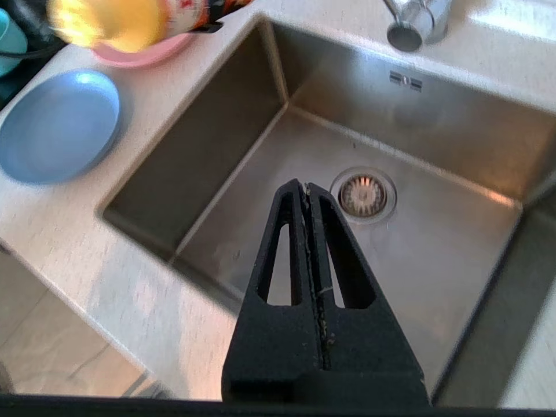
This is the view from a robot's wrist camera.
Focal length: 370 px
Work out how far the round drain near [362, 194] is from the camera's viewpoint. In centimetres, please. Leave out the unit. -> 68.2
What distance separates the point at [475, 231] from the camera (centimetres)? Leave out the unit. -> 62.0
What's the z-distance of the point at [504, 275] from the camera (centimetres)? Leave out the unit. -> 53.0
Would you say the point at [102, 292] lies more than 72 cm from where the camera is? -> no
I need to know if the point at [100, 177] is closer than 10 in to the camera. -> no
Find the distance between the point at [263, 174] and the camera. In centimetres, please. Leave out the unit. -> 73.1
